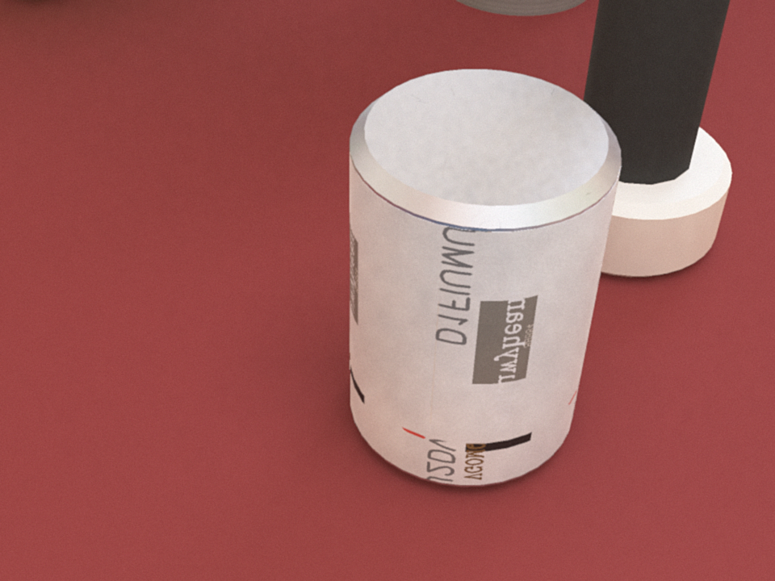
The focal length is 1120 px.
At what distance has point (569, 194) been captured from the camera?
0.931 ft

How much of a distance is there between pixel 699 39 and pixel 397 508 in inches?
7.30

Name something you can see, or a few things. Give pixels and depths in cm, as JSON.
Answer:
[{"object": "can", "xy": [474, 270], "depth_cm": 28.8}]

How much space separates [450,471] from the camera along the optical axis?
342mm

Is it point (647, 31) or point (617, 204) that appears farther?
point (617, 204)

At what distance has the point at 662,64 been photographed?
381 mm

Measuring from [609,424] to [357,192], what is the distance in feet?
0.426

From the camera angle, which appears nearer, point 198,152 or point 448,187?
point 448,187

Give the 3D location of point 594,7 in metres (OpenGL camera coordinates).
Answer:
(0.109, 0.149, -0.591)

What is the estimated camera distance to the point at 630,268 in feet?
1.380

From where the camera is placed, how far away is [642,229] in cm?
40.8

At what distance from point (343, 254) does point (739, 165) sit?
181 mm

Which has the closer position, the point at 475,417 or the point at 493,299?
the point at 493,299

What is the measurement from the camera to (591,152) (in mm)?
297

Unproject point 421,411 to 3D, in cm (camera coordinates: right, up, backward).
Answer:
(1.0, -3.6, -32.8)

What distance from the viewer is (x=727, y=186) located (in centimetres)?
42.1

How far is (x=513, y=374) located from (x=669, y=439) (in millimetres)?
82

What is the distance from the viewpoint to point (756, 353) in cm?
39.9
